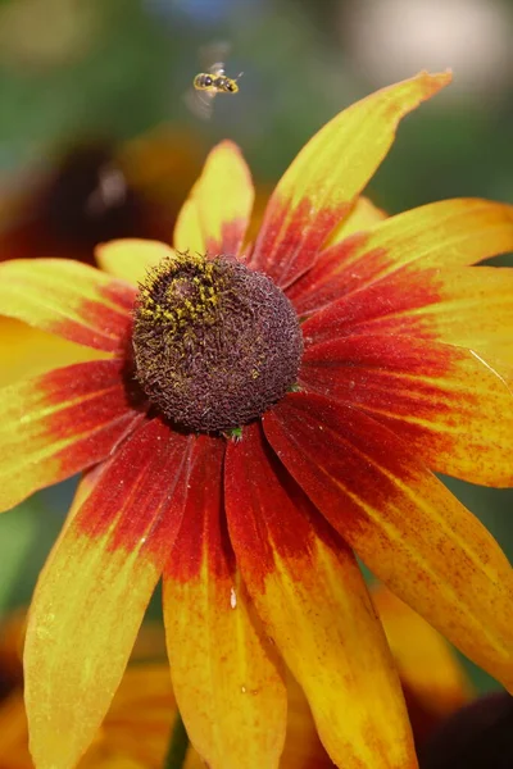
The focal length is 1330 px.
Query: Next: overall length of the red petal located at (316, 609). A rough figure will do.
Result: 0.04 m
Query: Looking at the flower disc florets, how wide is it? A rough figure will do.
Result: 0.02 m
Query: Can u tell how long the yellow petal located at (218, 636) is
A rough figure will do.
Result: 0.03 m
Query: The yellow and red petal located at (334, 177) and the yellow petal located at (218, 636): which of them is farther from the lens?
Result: the yellow and red petal
